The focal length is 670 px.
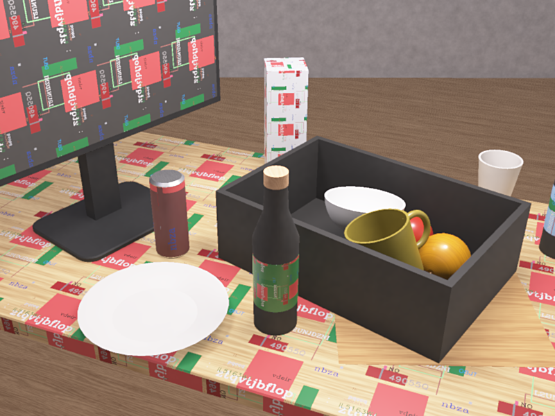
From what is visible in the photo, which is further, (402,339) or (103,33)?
(103,33)

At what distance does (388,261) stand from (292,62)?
515 millimetres

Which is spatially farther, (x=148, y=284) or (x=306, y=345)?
(x=148, y=284)

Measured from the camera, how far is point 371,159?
1.109 meters

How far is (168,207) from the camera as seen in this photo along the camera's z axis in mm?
1006

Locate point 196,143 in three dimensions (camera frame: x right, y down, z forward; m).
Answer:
(-0.172, -0.136, 1.430)

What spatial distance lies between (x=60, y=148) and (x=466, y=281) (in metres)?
0.620

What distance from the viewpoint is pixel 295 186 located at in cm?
115.3

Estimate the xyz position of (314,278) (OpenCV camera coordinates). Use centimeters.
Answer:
(5.2, 9.8, 93.8)

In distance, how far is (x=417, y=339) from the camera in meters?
0.861

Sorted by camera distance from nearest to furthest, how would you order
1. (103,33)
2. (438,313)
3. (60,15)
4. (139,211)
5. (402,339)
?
(438,313) < (402,339) < (60,15) < (103,33) < (139,211)

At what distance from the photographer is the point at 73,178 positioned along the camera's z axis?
1289mm

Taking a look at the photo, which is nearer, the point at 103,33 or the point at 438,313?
the point at 438,313

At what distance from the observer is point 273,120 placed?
4.023 ft

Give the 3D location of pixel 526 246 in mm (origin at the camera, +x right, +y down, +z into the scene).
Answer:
(405, 62, 1093)

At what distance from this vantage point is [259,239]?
0.837 metres

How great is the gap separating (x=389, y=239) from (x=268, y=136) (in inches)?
16.99

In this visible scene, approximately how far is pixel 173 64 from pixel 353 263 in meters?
0.494

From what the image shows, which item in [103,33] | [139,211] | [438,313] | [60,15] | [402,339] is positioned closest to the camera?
[438,313]

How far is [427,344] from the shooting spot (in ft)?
2.804

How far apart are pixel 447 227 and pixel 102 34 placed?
610 mm

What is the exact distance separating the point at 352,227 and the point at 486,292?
0.205 metres

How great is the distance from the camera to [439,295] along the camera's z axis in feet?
2.663
